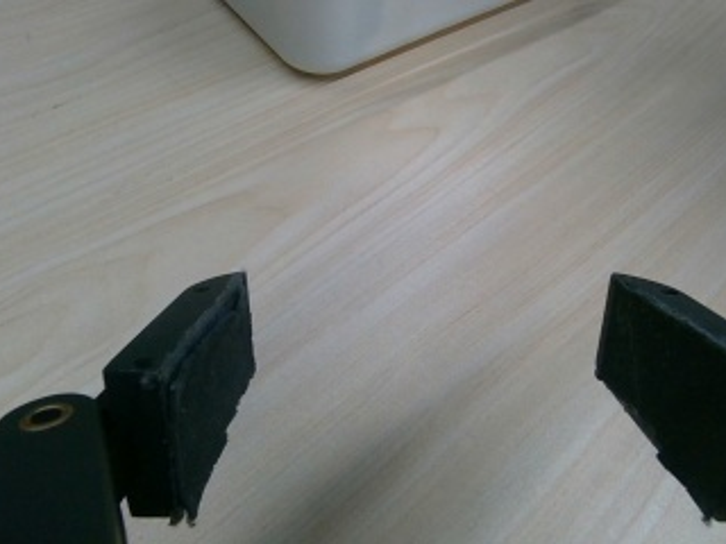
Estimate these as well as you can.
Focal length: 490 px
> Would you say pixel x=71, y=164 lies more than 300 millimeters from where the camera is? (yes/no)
no
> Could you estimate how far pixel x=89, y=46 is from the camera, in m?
0.238
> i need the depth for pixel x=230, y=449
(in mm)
149
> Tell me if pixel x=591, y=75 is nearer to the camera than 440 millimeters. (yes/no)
yes
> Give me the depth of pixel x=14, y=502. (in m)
0.053
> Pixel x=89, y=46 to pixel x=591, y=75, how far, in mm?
249
